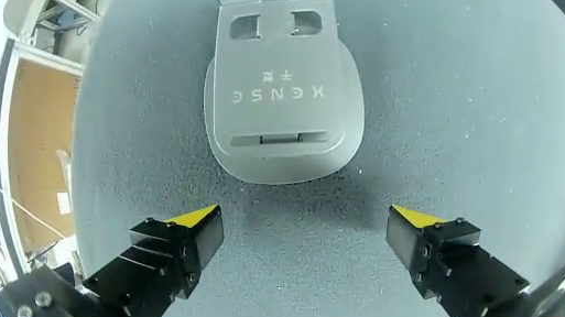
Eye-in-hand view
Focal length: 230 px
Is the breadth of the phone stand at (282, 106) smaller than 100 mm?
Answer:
yes
